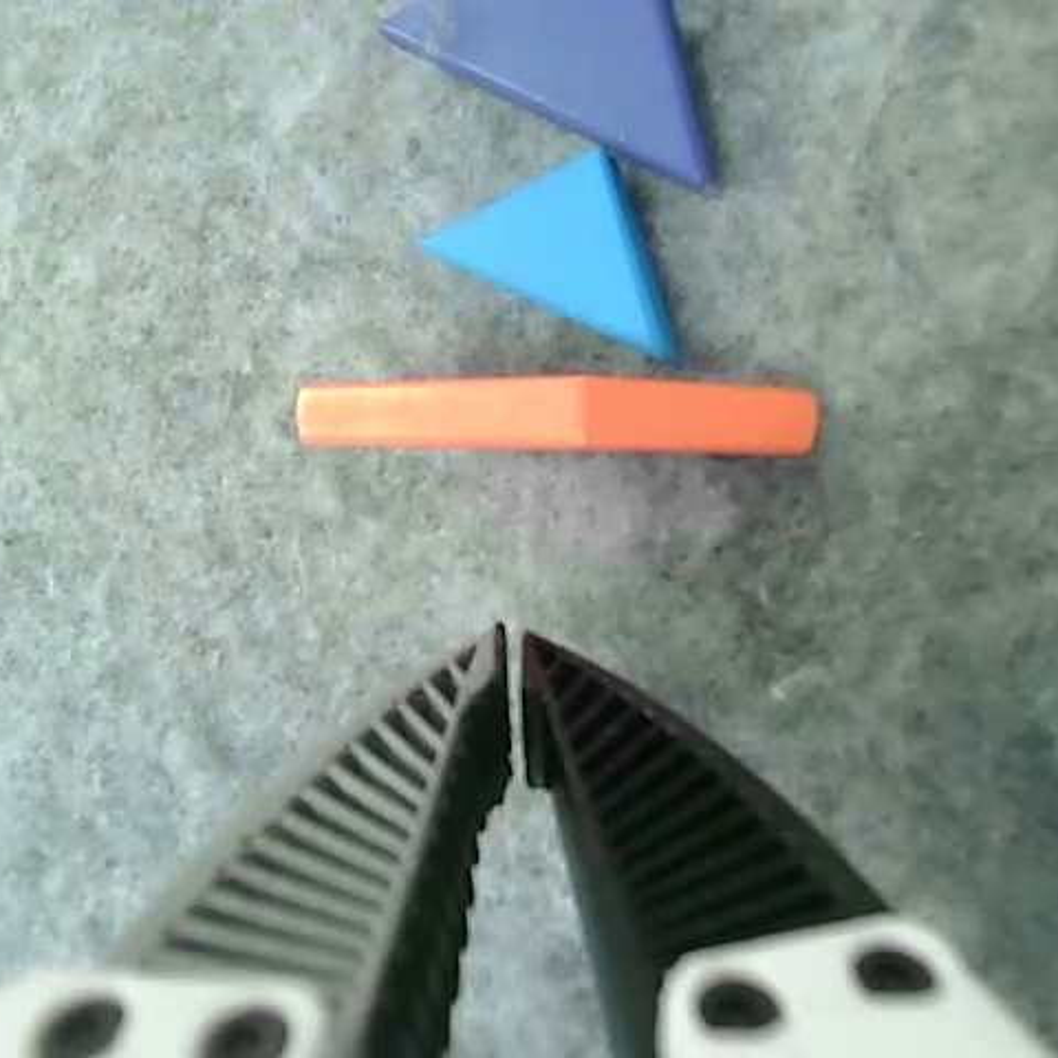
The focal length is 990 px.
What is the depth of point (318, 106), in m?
0.195
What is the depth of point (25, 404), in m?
0.220
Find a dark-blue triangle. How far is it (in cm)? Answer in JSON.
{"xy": [567, 67], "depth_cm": 16.6}
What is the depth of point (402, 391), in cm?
15.1
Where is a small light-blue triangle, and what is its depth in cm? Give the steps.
Location: (558, 245)
Edge pixels: (547, 308), (614, 161)
Size in the image = sqrt((614 - 547)^2 + (308 - 161)^2) = 162 px
Real size: about 2.6 cm
Depth = focal length * real size / size in the image = 990 * 2.6 / 162 = 15.9 cm
